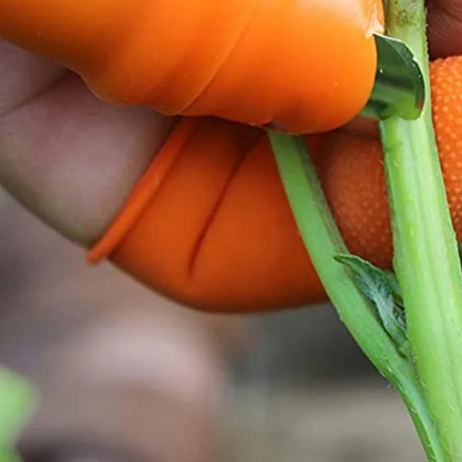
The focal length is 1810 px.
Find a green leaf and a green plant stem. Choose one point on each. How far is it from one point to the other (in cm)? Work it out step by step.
Green leaf: at (380, 296), depth ≈ 18.3 cm
Green plant stem: at (343, 284), depth ≈ 18.5 cm
Offset across the image ≈ 0.4 cm
Depth offset = 18.5 - 18.3 = 0.2 cm
Distance = √(offset across the image² + depth offset²) = √(0.4² + 0.2²) = 0.4 cm
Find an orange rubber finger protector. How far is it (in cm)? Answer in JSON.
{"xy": [251, 218], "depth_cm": 20.9}
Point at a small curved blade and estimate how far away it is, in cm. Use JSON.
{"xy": [396, 82], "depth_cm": 18.0}
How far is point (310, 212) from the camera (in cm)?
19.2
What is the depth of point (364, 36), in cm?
17.5
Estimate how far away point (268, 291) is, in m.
0.213
